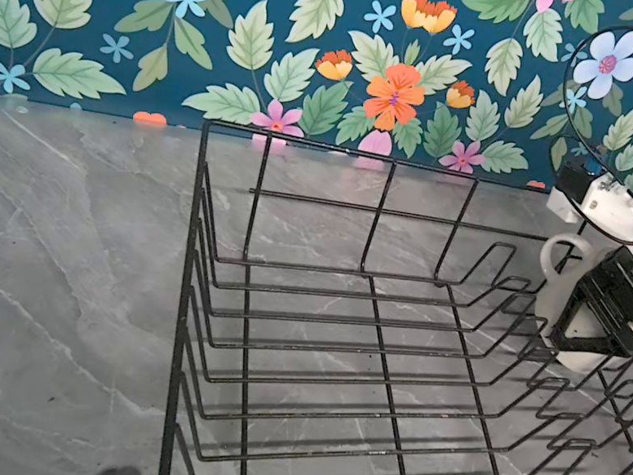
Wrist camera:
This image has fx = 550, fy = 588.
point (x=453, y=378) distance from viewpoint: 48 centimeters
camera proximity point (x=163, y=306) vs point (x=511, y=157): point (x=163, y=306)
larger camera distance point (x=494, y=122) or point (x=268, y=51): point (x=494, y=122)
